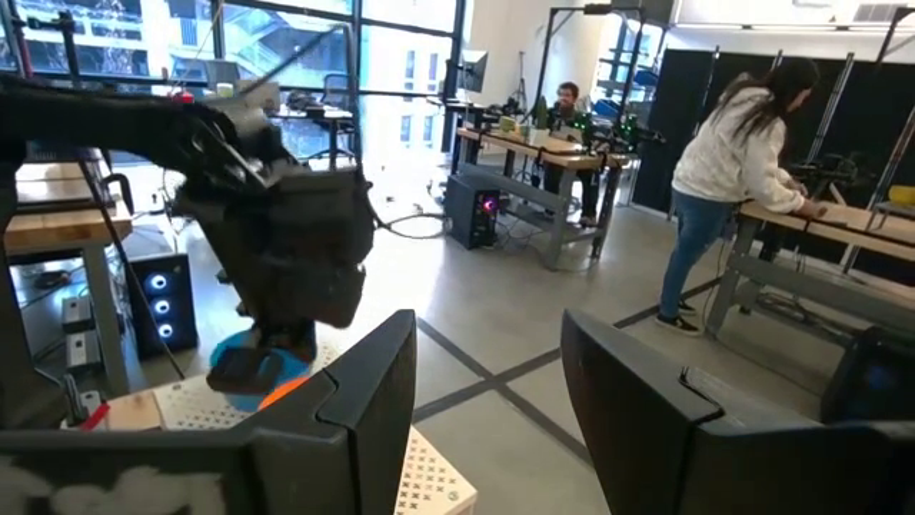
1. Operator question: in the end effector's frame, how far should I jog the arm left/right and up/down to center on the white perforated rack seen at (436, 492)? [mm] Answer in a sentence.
Go 29 mm left and 319 mm down.
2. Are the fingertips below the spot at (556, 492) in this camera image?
No.
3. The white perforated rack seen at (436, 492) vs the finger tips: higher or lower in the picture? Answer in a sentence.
The white perforated rack seen at (436, 492) is lower in the picture.
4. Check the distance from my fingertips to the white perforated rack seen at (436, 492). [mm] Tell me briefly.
Looks like 402 mm.
